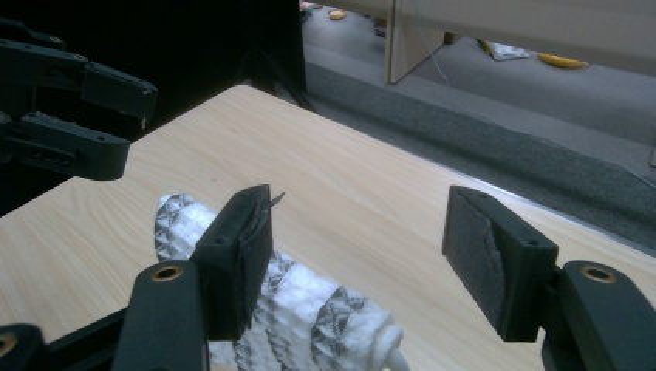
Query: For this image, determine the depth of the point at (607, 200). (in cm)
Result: Its depth is about 117.1 centimetres.
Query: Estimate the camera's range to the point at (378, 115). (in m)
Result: Approximately 1.616 metres.
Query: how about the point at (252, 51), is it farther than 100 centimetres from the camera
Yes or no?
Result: yes
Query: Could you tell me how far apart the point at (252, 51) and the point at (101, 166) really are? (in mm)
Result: roughly 1483 millimetres
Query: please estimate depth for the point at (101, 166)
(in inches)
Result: Looks like 6.1 inches.
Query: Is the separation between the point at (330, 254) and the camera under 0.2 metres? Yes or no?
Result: no
